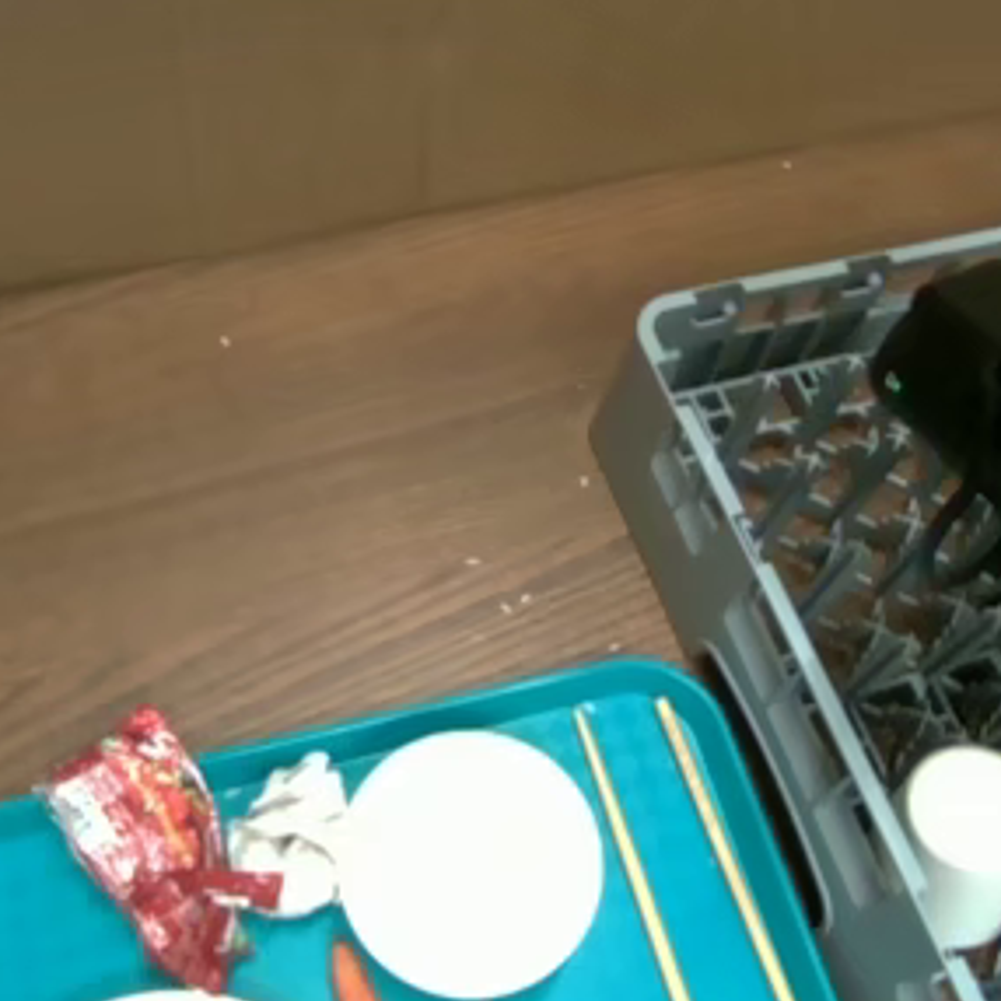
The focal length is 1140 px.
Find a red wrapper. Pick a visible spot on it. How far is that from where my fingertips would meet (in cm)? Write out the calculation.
Where the fingertips would meet: at (487, 956), depth: about 9.5 cm
Red wrapper: at (131, 806), depth: about 52.9 cm
Forward = object depth - fingertip depth = 52.9 - 9.5 = 43.4 cm
Right of the fingertips: about -17.0 cm
Down from the fingertips: about 8.4 cm
Total distance = sqrt(forward^2 + right^2 + down^2) = sqrt(43.4^2 + (-17.0)^2 + 8.4^2) = 47.4 cm
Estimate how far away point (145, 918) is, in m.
0.51
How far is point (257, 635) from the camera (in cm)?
60.8
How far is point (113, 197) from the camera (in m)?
0.66
